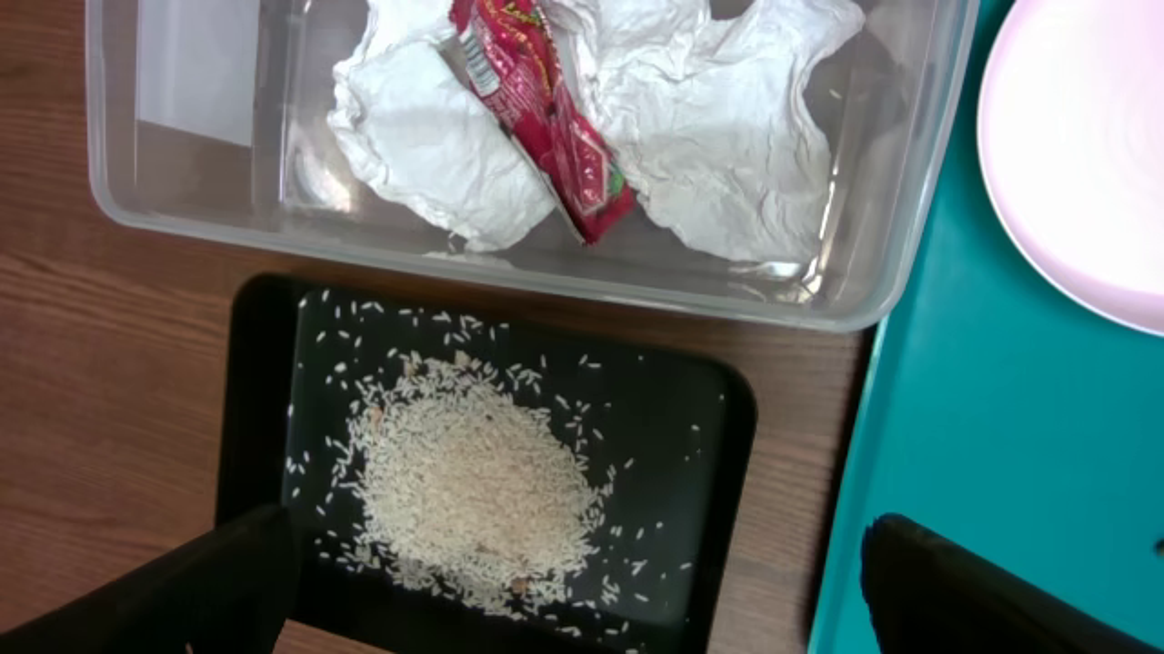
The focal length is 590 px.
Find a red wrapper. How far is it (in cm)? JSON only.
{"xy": [511, 55], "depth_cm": 26.9}
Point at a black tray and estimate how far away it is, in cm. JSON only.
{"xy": [668, 391], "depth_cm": 30.3}
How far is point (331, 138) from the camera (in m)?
0.324
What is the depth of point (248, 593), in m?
0.082
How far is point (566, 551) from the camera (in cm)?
32.2
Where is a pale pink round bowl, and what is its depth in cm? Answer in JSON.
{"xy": [1073, 82], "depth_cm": 24.7}
